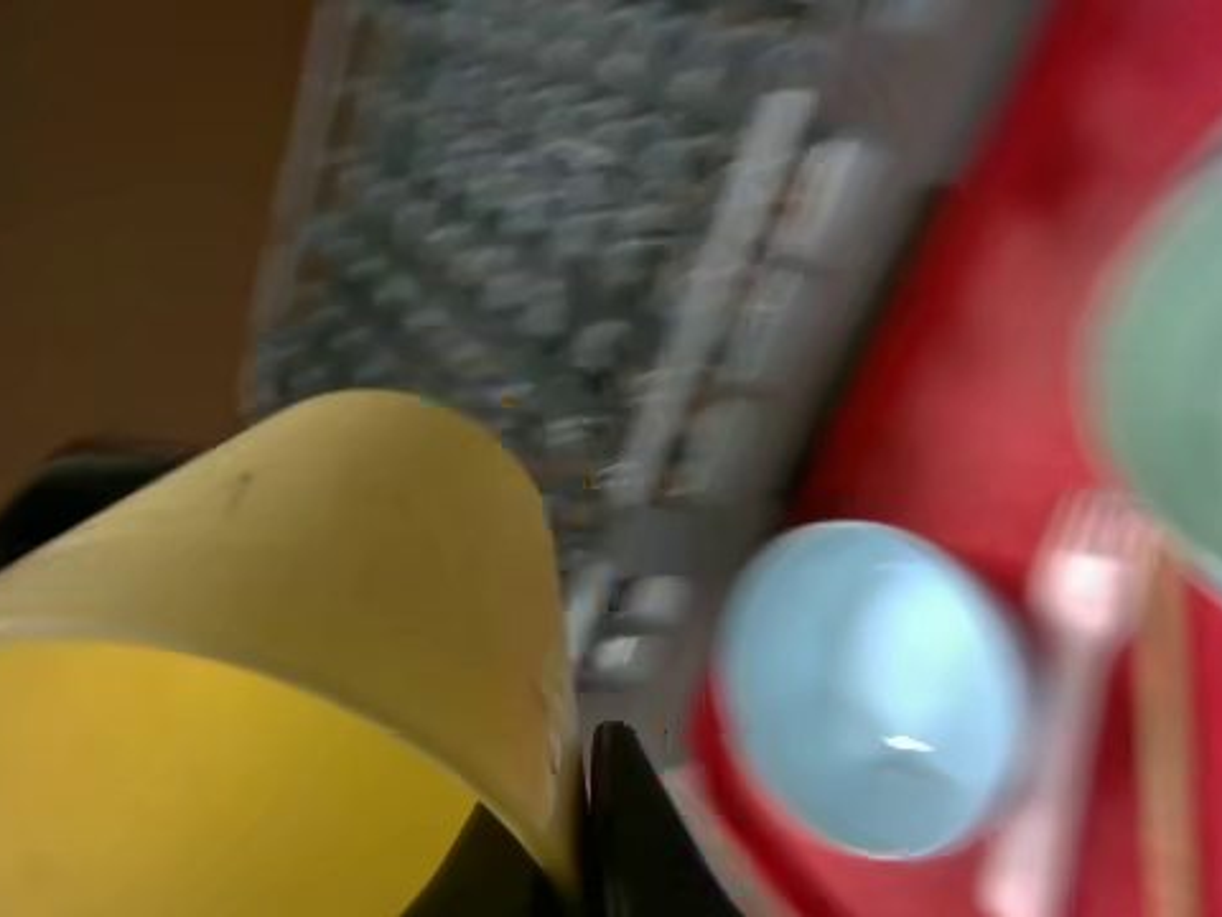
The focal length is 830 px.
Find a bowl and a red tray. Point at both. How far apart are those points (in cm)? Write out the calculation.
Bowl: at (869, 666), depth ≈ 34.4 cm
Red tray: at (948, 459), depth ≈ 32.3 cm
Gap in the image plane ≈ 8.9 cm
Depth gap = 34.4 − 32.3 = 2.1 cm
Total distance = √(gap in the image plane² + depth gap²) = √(8.9² + 2.1²) = 9.1 cm
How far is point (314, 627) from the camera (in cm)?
6.6
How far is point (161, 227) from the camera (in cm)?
79.5
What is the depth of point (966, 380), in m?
0.319
